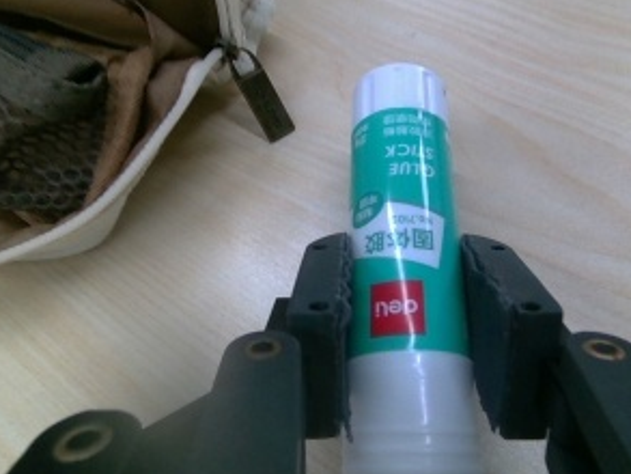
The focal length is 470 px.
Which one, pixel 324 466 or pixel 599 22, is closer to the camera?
pixel 324 466

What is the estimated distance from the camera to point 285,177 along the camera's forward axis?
0.15 meters

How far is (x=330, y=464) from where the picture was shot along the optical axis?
0.10 meters

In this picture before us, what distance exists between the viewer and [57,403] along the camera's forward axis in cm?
12.7

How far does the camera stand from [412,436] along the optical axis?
73 millimetres

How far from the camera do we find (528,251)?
4.93 inches

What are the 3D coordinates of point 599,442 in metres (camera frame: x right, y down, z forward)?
(0.034, 0.025, 0.053)

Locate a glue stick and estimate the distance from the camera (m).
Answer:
(403, 233), 0.088 m

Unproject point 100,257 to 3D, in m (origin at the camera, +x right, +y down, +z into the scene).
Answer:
(-0.064, 0.006, 0.146)

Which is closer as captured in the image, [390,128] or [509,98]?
[390,128]

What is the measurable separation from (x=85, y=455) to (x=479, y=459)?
0.06 metres

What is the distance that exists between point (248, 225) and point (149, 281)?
32mm

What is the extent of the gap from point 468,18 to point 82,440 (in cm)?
17.6

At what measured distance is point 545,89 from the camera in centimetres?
14.9

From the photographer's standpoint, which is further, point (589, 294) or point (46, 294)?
point (46, 294)

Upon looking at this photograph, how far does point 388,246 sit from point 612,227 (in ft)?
0.26

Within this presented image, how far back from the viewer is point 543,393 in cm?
7.1

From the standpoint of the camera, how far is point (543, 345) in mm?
68
